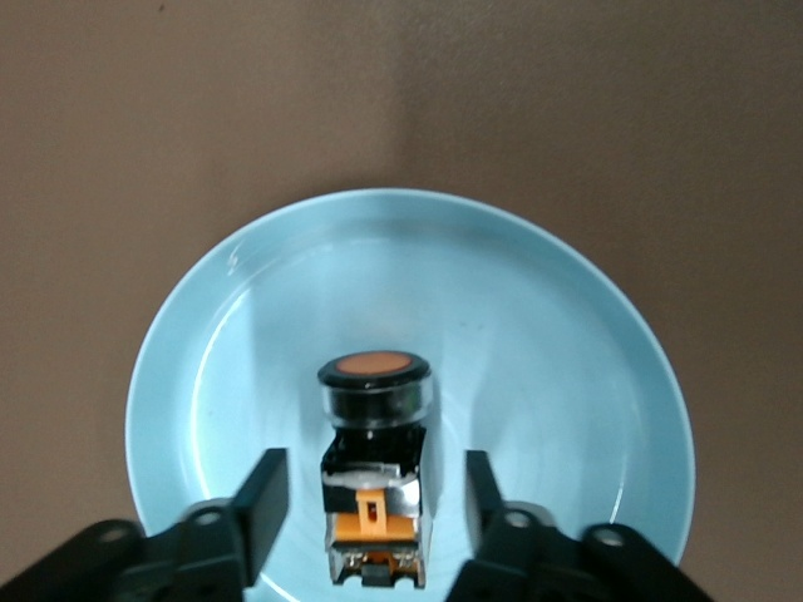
1. What move do the gripper fingers need, in their own frame, to reach the blue plate @ (565, 364), in centimetres?
Right: 6.2 cm, up: 4.4 cm and back: 0.4 cm
2. Under 2 cm from my fingertips to the switch @ (374, 467)?
No
